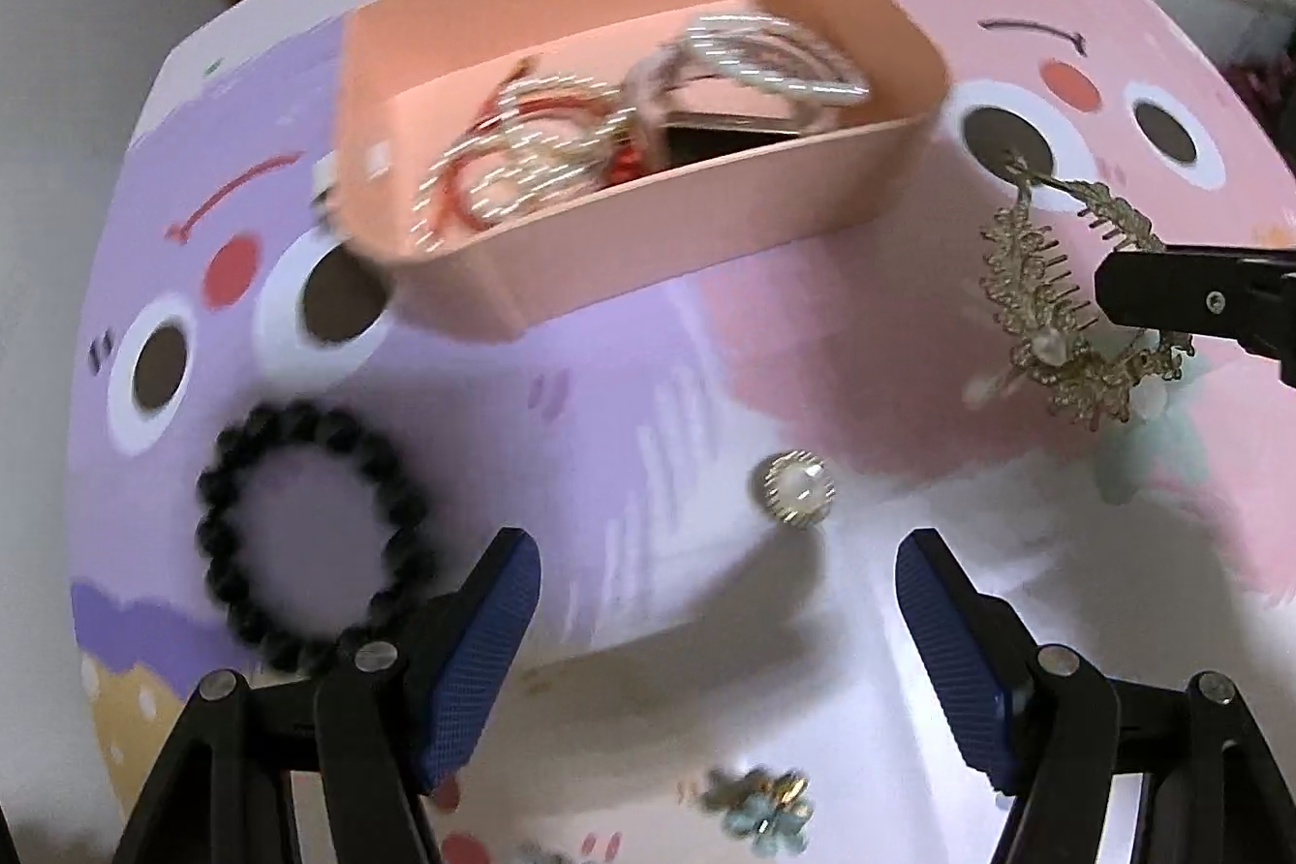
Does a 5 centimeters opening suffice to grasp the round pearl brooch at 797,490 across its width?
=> Yes
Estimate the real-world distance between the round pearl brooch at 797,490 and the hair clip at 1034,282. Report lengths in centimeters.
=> 7.9 centimeters
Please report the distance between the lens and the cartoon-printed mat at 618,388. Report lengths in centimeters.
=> 16.2 centimeters
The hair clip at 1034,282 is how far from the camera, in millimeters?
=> 121 millimeters
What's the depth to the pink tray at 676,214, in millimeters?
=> 143 millimeters
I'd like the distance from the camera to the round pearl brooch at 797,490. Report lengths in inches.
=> 6.0 inches
